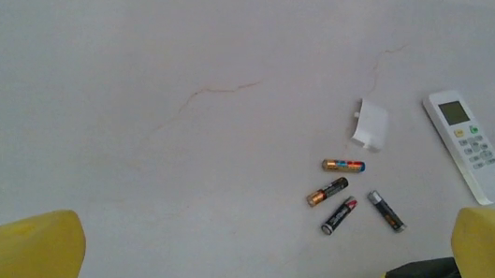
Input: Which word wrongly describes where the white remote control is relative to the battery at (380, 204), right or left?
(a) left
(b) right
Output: (a)
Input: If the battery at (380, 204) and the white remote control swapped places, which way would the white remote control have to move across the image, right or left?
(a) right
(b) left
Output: (b)
